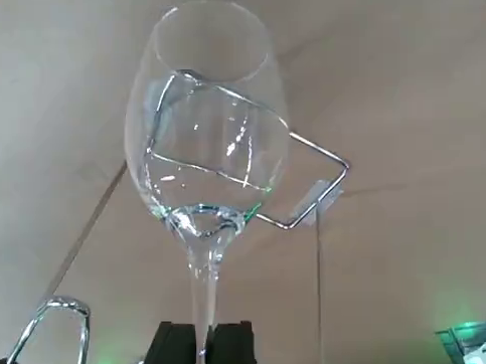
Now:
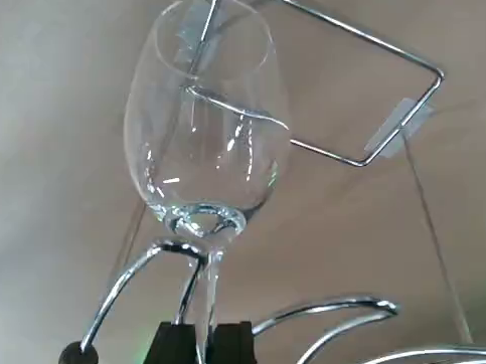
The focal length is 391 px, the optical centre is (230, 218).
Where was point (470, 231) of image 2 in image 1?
[382, 293]
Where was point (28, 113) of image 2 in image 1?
[7, 149]
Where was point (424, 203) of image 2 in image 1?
[341, 265]
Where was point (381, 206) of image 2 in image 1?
[306, 263]
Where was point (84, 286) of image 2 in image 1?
[41, 300]
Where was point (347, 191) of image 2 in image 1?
[276, 247]
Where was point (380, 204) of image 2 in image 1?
[305, 261]
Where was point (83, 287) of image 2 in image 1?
[40, 300]
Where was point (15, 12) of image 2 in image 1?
[5, 74]
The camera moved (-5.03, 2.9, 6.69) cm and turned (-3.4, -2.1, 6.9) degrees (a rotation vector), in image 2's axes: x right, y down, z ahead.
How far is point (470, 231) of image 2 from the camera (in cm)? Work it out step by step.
In image 1: (382, 293)
Lens distortion: small
Without the rotation = (382, 293) rotated by (3.4, 2.1, -6.9) degrees = (404, 250)
Parallax in x = 404 − 470 = -66 px
Pixels from centre = 404 − 230 = 174 px
Depth = (focal length × move right − pixels from centre × move ahead) / parallax = (391 × (-5.03) − 174 × 6.69) / (-66) = (-1966.73 − 1164.06) / (-66) = -3130.79 / (-66) = 47.4 cm
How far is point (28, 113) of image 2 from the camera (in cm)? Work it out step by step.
In image 1: (7, 149)
Lens distortion: small
Without the rotation = (7, 149) rotated by (3.4, 2.1, -6.9) degrees = (16, 153)
Parallax in y = 153 − 113 = 40 px
Pixels from centre = 153 − 218 = -65 px
Depth = (focal length × move down − pixels from centre × move ahead) / parallax = (391 × 2.9 − (-65) × 6.69) / 40 = (1133.9 − (-434.85)) / 40 = 1568.75 / 40 = 39.2 cm
